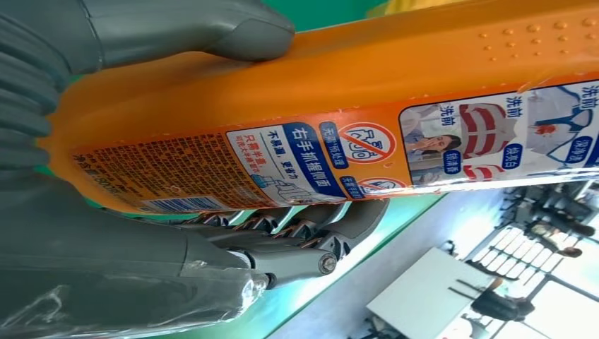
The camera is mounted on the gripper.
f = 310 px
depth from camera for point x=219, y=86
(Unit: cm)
10.8 cm.
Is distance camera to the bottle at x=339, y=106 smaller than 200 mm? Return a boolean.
True
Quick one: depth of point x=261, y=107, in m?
0.105 m.
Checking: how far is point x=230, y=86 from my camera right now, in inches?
4.2 in.
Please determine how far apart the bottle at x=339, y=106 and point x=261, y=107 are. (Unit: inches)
1.1 in.
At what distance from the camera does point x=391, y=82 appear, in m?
0.094 m.
